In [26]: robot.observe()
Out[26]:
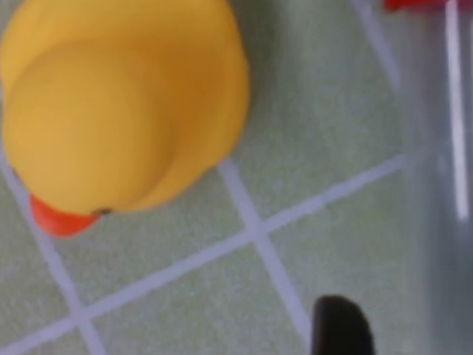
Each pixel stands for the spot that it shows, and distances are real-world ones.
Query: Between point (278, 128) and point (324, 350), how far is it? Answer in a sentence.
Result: The real-world distance between point (324, 350) and point (278, 128) is approximately 2.7 in.
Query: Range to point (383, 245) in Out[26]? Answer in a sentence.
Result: The distance between the lens and point (383, 245) in Out[26] is 6.3 in.
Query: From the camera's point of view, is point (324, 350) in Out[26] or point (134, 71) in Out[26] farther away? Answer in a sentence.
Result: Between point (134, 71) in Out[26] and point (324, 350) in Out[26], the greater distance from the camera belongs to point (134, 71) in Out[26].
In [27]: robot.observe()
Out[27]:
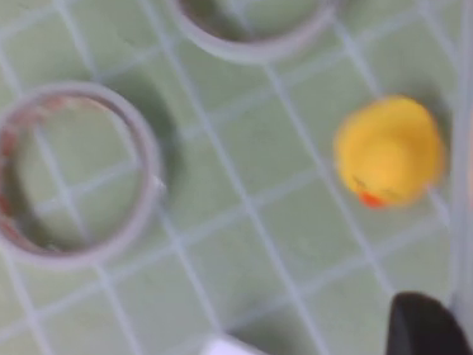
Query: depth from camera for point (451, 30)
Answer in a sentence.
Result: The camera is separated from point (451, 30) by 14.9 in.
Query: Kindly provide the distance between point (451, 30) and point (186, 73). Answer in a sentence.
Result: Measured in 3D, the distance from point (451, 30) to point (186, 73) is 5.2 in.
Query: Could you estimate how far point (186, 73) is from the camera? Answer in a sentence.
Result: Point (186, 73) has a depth from the camera of 15.2 in.
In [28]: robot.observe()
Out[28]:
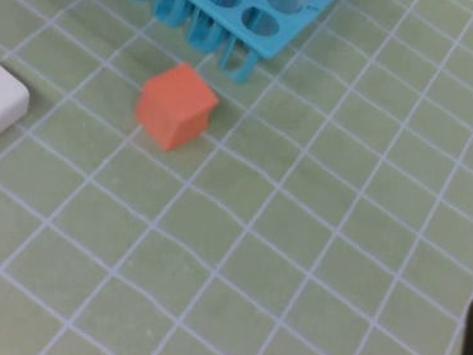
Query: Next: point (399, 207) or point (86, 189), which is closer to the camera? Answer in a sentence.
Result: Between point (399, 207) and point (86, 189), the one that comes first in depth is point (86, 189).
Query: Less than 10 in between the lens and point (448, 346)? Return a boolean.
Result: False
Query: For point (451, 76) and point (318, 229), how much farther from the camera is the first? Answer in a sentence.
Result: In this image, point (451, 76) is behind point (318, 229) by roughly 4.4 in.
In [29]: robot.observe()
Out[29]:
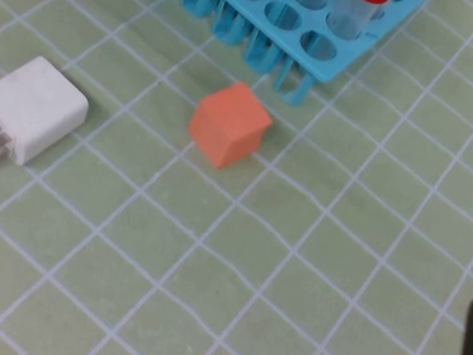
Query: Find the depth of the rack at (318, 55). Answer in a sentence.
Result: The distance from the camera to the rack at (318, 55) is 20.2 in.
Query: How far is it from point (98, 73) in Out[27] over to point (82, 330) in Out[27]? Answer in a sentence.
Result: distance from point (98, 73) in Out[27] to point (82, 330) in Out[27] is roughly 5.1 in
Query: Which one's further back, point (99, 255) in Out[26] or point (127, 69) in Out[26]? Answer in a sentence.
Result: Of point (99, 255) in Out[26] and point (127, 69) in Out[26], the camera is farther from point (99, 255) in Out[26].
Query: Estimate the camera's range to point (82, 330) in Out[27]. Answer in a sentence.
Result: From the lens, point (82, 330) in Out[27] is about 14.7 in away.
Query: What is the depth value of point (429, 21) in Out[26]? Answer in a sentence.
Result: The camera depth at point (429, 21) in Out[26] is 5.8 in.
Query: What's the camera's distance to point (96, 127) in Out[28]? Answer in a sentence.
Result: The distance between the lens and point (96, 127) in Out[28] is 18.4 in.
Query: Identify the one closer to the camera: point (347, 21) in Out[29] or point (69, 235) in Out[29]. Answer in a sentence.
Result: Between point (347, 21) in Out[29] and point (69, 235) in Out[29], the lens is nearest to point (69, 235) in Out[29].
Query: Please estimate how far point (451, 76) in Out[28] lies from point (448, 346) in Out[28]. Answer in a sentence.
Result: The distance from point (451, 76) in Out[28] to point (448, 346) in Out[28] is 8.7 in.
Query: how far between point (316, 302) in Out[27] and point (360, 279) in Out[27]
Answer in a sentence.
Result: A string stretched from point (316, 302) in Out[27] to point (360, 279) in Out[27] would measure 0.9 in.
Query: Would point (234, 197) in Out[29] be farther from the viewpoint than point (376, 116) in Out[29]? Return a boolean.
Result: False
